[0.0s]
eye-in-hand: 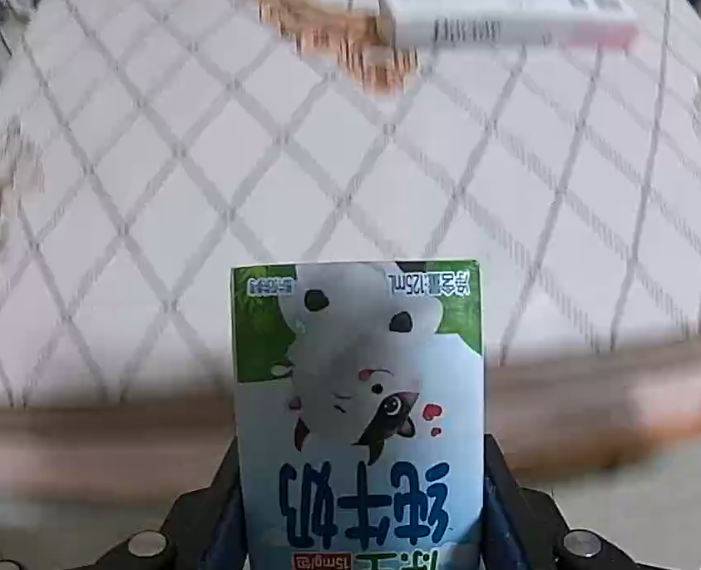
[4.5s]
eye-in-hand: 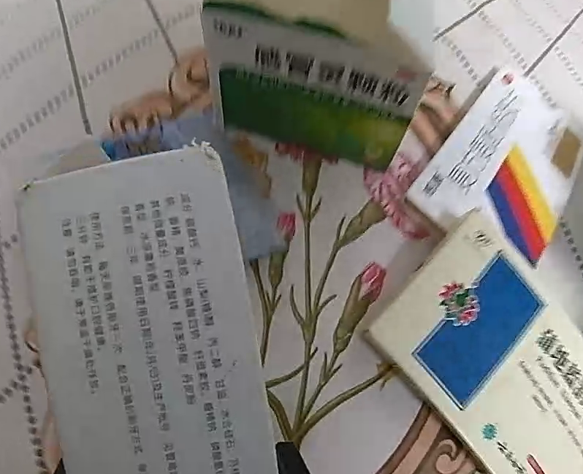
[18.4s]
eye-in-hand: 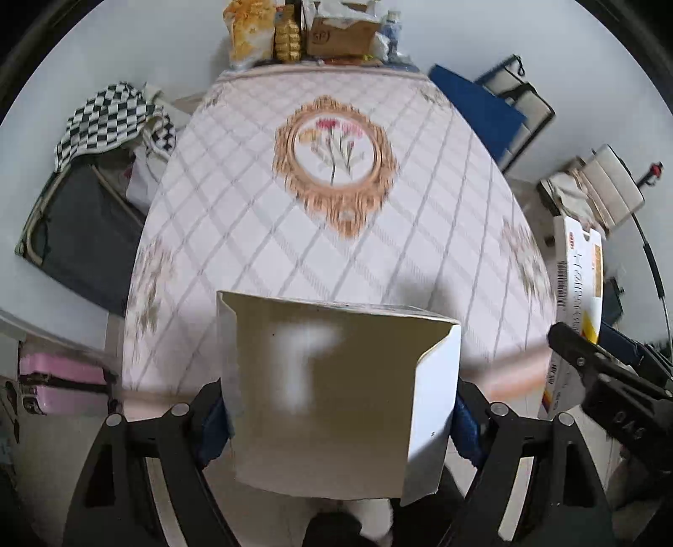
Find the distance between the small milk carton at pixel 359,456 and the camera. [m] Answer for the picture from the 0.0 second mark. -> Somewhere near 0.090m.
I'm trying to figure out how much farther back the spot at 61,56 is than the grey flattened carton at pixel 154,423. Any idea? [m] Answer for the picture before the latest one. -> By about 0.146m.
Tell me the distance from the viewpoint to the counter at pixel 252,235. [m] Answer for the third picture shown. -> It's about 0.336m away.
